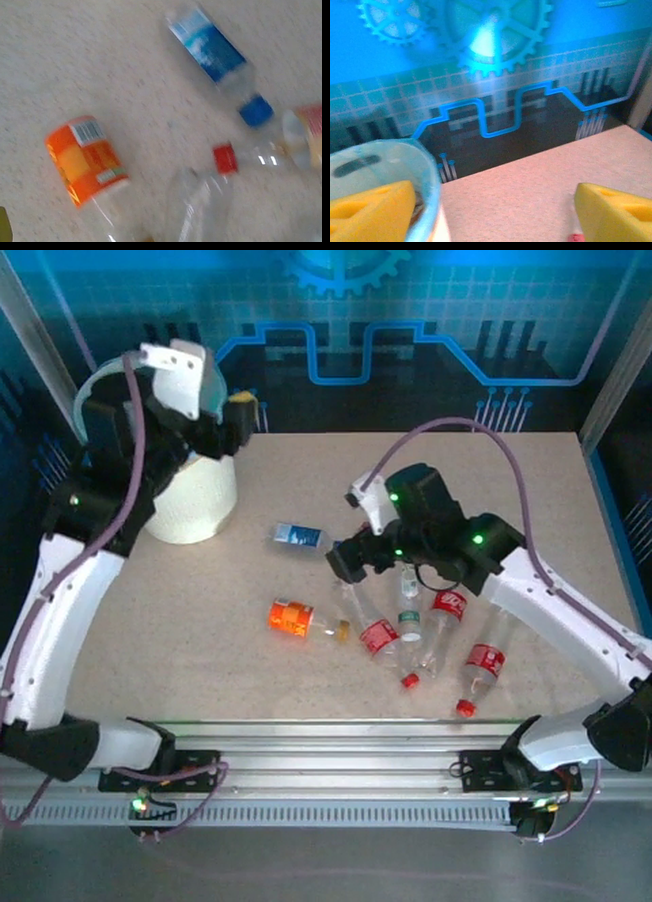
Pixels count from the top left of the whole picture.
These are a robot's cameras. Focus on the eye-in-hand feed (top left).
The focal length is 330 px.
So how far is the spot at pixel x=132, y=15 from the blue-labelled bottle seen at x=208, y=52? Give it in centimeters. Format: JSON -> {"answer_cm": 14.2}
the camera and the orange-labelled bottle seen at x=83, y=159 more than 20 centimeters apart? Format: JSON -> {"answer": true}
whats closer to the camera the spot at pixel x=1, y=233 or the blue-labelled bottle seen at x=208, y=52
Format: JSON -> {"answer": "spot at pixel x=1, y=233"}
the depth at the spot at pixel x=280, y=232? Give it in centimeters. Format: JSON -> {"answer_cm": 33.3}
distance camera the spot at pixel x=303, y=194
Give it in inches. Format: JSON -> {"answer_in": 13.5}
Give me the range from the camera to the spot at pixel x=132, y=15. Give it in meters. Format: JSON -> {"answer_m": 0.432}
